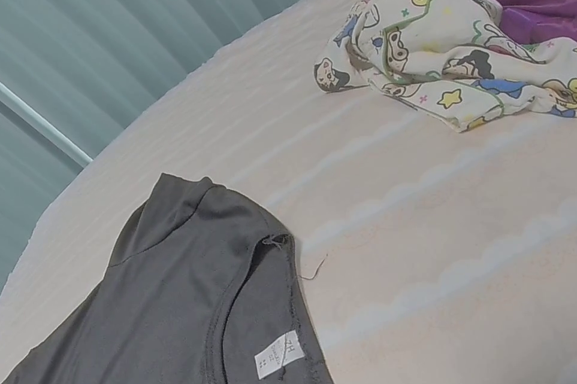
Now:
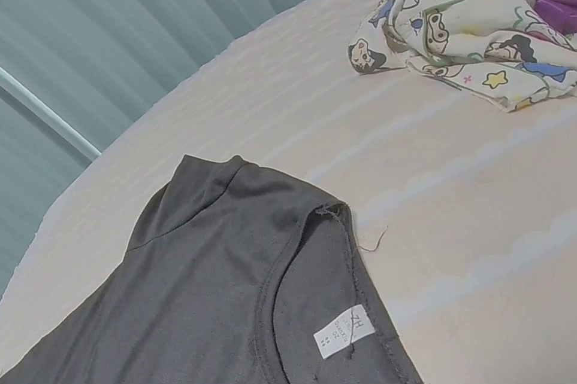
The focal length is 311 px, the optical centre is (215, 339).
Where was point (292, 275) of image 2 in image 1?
[241, 300]
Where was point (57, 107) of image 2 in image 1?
[48, 115]
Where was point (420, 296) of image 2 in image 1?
[348, 323]
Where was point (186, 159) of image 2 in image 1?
[163, 177]
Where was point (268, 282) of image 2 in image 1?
[221, 305]
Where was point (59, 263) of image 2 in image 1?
[49, 273]
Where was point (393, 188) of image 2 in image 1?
[338, 215]
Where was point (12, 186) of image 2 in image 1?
[6, 192]
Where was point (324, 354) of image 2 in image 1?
[260, 375]
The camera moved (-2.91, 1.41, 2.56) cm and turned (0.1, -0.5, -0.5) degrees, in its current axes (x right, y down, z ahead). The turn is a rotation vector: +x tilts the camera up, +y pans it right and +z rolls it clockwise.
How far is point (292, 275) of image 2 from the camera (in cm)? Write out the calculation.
In image 1: (241, 300)
Lens distortion: small
Without the rotation = (241, 300) rotated by (-0.1, 0.5, 0.5) degrees = (244, 301)
Disparity in x = 244 − 292 = -48 px
Pixels from centre = 244 − 215 = 29 px
Depth = (focal length × move right − pixels from centre × move ahead) ÷ disparity = (311 × (-2.91) − 29 × 2.56) ÷ (-48) = (-905.01 − 74.24) ÷ (-48) = -979.25 ÷ (-48) = 20.4 cm
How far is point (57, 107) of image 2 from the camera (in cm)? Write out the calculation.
In image 1: (48, 115)
Lens distortion: too large to triangulate
Estimated depth ≈ 115.4 cm
